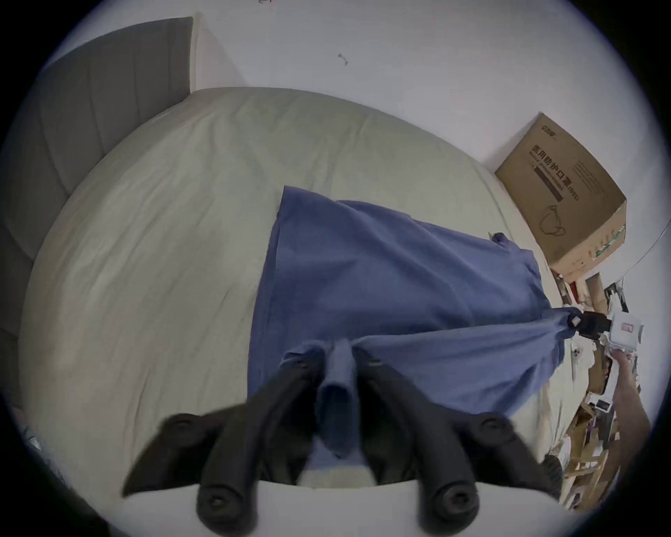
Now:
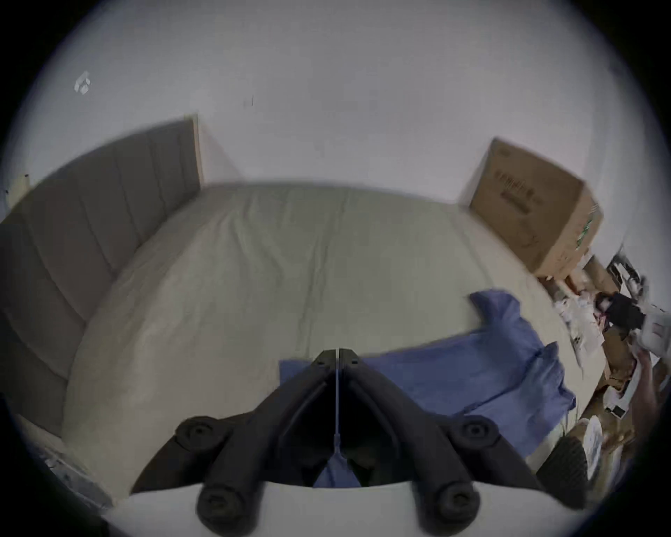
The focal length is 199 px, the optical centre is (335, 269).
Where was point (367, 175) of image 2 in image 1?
[392, 102]
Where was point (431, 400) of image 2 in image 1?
[453, 401]
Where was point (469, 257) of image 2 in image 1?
[499, 221]
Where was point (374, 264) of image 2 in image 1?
[397, 191]
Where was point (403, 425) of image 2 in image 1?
on the gripper
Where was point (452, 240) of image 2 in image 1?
[482, 196]
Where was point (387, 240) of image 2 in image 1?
[414, 170]
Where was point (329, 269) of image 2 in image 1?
[335, 183]
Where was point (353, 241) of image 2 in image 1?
[371, 159]
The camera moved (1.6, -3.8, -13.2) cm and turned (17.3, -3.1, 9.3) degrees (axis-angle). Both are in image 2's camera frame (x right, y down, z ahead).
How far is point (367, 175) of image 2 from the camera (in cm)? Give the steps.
In image 1: (392, 102)
Lens distortion: too large to triangulate
Estimated depth ≈ 88.6 cm
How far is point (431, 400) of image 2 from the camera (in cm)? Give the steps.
In image 1: (453, 401)
Lens distortion: too large to triangulate
Estimated depth ≈ 24.0 cm
